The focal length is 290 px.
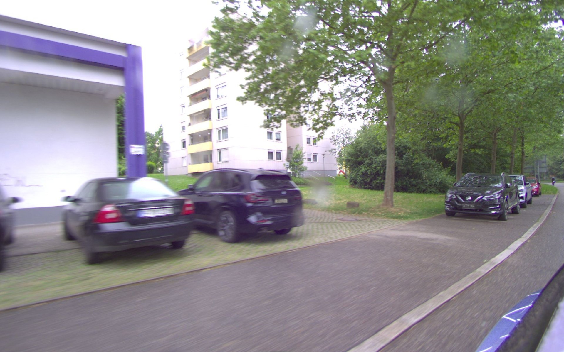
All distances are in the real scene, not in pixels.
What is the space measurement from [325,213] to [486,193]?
5503mm

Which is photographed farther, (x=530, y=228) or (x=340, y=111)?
(x=340, y=111)

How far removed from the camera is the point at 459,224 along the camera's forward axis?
8.65m

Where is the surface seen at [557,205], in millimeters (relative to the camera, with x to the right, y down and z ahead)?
(13864, 1581, 14480)

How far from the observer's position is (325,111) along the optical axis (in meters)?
14.5

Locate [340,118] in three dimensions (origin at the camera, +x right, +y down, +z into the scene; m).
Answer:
(3.28, -2.74, 15.23)

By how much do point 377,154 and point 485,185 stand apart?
47.1 ft

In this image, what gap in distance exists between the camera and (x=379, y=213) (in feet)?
35.6

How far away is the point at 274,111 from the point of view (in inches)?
626

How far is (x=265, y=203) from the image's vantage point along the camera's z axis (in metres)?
6.22

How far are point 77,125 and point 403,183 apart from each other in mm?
21791

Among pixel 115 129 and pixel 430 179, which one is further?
pixel 430 179

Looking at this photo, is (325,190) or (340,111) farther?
(325,190)

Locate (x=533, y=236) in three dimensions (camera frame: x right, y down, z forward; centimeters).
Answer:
(618, 150, 706)

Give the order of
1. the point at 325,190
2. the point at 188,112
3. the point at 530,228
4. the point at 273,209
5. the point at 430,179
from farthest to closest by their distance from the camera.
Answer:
the point at 188,112 > the point at 430,179 > the point at 325,190 > the point at 530,228 > the point at 273,209

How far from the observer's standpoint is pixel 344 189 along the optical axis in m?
22.3

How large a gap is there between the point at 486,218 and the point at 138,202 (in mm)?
10651

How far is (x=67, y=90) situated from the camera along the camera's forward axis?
1061 cm

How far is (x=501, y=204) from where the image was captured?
9435mm

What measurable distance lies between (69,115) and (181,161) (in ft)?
116

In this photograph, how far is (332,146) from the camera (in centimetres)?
5102

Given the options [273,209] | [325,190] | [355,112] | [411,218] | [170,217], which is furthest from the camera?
[325,190]

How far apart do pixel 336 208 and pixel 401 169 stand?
15.3m
